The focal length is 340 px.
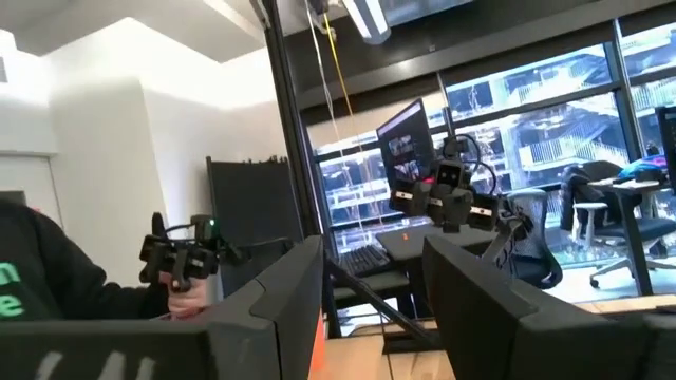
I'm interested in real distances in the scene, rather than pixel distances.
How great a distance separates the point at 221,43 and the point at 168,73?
73.5cm

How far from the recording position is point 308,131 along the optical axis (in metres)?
4.156

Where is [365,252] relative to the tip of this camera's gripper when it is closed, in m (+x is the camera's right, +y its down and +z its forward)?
(0.091, 0.267, 1.462)

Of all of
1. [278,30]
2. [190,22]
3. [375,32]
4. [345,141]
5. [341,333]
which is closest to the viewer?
[278,30]

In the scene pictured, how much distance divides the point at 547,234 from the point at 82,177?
14.869 feet

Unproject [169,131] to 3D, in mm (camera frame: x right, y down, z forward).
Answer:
(-1613, -548, 3155)

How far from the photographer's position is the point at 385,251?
4.782ft

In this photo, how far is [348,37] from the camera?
13.097ft

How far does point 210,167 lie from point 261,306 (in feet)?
11.596

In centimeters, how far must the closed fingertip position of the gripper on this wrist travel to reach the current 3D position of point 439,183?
55.6

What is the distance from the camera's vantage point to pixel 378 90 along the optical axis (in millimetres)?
3945

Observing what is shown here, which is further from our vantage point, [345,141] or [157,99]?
[345,141]

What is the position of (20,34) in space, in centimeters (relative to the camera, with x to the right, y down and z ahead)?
(-283.4, -136.9, 297.9)

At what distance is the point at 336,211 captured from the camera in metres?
4.084

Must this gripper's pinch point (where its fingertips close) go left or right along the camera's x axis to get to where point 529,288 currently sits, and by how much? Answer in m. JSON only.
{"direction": "right", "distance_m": 0.027}

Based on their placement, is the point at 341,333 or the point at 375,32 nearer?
the point at 341,333

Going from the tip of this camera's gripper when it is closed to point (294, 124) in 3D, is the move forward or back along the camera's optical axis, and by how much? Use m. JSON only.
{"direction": "forward", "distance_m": 0.706}

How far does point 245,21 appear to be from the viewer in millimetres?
3650

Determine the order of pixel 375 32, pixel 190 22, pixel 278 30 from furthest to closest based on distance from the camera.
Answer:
pixel 190 22, pixel 375 32, pixel 278 30

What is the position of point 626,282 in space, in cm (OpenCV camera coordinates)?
(260.6, 84.7, 312.0)

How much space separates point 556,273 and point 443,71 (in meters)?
2.341

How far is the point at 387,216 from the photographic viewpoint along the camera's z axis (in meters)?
3.930

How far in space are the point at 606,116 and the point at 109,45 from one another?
15.791 feet

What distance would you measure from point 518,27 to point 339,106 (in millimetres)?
2055

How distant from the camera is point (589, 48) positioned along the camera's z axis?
343.2cm

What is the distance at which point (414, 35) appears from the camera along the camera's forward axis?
3790mm
